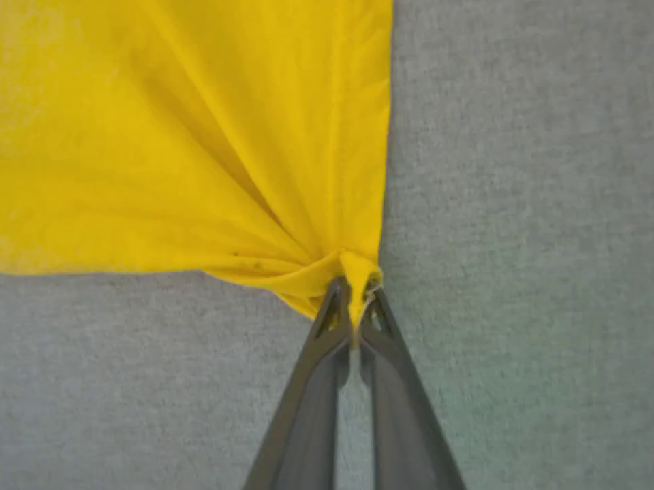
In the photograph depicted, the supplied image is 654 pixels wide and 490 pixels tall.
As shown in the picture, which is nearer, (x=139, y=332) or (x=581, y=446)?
(x=581, y=446)

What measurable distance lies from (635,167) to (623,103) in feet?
0.059

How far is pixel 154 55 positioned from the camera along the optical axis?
0.317 ft

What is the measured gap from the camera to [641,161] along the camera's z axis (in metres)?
0.082

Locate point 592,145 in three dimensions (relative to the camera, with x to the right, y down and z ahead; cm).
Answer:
(7.2, -2.7, 8.4)

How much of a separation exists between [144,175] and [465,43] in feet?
0.322

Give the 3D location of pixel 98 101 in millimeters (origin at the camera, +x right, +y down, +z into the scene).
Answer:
(-65, -41, 99)

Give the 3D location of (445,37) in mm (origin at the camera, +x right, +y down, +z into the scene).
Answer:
(33, -59, 90)

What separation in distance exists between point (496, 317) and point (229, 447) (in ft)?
0.314

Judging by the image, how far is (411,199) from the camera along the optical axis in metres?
0.094

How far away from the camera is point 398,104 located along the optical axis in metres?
0.094

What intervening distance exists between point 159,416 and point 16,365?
58 millimetres

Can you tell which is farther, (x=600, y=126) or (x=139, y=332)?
(x=139, y=332)

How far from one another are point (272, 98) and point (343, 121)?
21 mm

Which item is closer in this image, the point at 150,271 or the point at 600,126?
the point at 600,126

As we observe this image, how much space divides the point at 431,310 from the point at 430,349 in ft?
0.039

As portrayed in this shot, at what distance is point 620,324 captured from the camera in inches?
3.37

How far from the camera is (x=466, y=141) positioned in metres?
0.090

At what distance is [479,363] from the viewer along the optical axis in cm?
9.4

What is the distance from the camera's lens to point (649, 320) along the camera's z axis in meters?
0.084

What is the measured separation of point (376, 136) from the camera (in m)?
0.089
